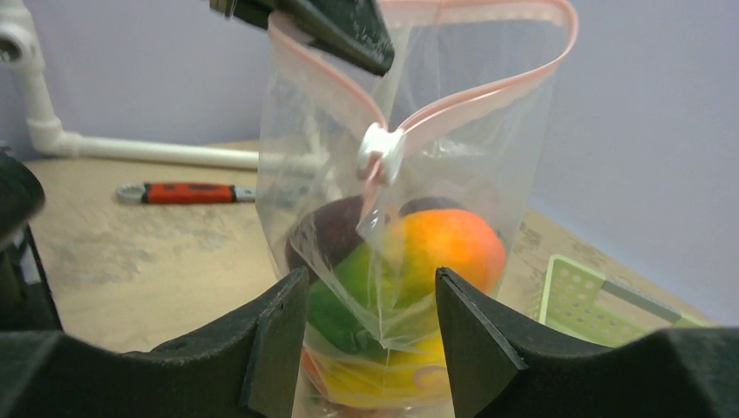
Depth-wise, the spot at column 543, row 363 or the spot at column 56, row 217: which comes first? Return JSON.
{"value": "spot at column 543, row 363"}

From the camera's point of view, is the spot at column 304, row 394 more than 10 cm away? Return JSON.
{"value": true}

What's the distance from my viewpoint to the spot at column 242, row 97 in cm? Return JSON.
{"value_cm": 64.6}

